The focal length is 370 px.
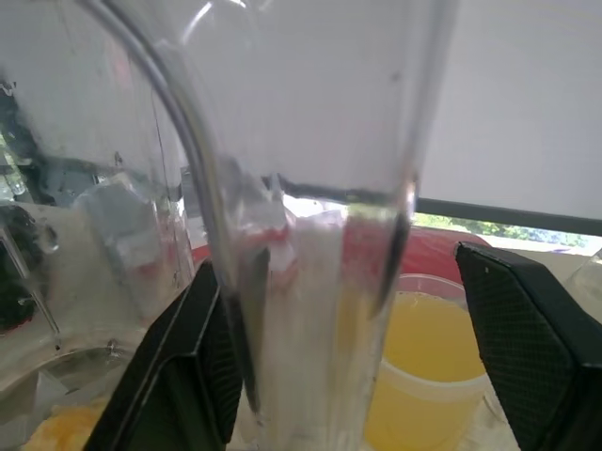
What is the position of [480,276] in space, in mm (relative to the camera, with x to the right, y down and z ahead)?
(42, 12, 85)

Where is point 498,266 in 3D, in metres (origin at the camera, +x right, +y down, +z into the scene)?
(0.042, 0.009, 0.077)

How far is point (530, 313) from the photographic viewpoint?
67mm

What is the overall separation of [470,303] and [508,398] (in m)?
0.024

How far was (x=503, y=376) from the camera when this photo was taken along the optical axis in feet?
0.241

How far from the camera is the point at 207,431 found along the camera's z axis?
6.4cm

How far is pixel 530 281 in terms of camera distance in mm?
70

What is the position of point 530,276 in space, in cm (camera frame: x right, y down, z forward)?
(4.6, 1.0, 7.2)

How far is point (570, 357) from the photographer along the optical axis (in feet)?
0.189

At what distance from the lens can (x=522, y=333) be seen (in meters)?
0.069

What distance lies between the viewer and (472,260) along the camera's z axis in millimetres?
88

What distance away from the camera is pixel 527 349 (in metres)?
0.067

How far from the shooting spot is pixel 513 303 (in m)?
0.072
